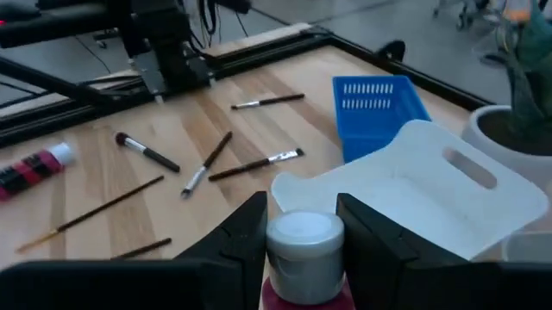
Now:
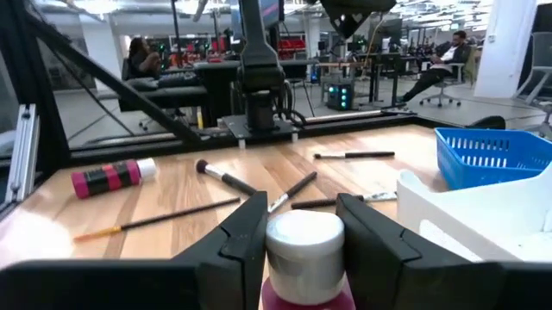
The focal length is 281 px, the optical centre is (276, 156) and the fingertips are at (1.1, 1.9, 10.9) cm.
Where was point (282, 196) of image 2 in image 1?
[200, 168]
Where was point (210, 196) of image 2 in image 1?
[135, 175]
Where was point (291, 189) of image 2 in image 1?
[209, 157]
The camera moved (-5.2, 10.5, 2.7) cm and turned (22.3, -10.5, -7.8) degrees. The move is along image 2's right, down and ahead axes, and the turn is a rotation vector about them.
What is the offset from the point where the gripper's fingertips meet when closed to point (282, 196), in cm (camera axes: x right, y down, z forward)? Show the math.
In image 1: (200, 168)
Lens distortion: small
Corrected for the turn = (200, 168) rotated by (-22.3, 10.5, 7.8) degrees = (241, 275)
Disparity in y = 275 - 196 = 79 px
Pixels from centre = 275 - 156 = 119 px
Depth = (focal length · move down - pixels from centre · move ahead) / disparity = (281 · 10.5 - 119 · 2.7) / 79 = (2950.5 - 321.3) / 79 = 2629.2 / 79 = 33.3 cm
Right of the camera = (x - centre x) · depth / focal length = (282 - 276) · 33.3 / 281 = 0.7 cm
Down from the camera = (y - centre y) · depth / focal length = (196 - 156) · 33.3 / 281 = 4.7 cm
Offset = (right, down, depth) - fingertips = (0.7, 4.7, 33.3) - (1.1, 1.9, 10.9) = (-0.4, 2.8, 22.4) cm
If I closed now, would that point be between the fingertips? no
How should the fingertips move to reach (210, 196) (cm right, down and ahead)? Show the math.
In image 1: (135, 175)
Lens distortion: small
Corrected for the turn = (135, 175) rotated by (-22.3, 10.5, 7.8) degrees = (177, 271)
Disparity in y = 271 - 196 = 75 px
Pixels from centre = 271 - 156 = 115 px
Depth = (focal length · move down - pixels from centre · move ahead) / disparity = (281 · 10.5 - 115 · 2.7) / 75 = (2950.5 - 310.5) / 75 = 2640 / 75 = 35.2 cm
Right of the camera = (x - centre x) · depth / focal length = (210 - 276) · 35.2 / 281 = -8.3 cm
Down from the camera = (y - centre y) · depth / focal length = (196 - 156) · 35.2 / 281 = 5.0 cm
Offset = (right, down, depth) - fingertips = (-8.3, 5.0, 35.2) - (1.1, 1.9, 10.9) = (-9.4, 3.1, 24.3) cm
If I closed now, would that point be between the fingertips? no
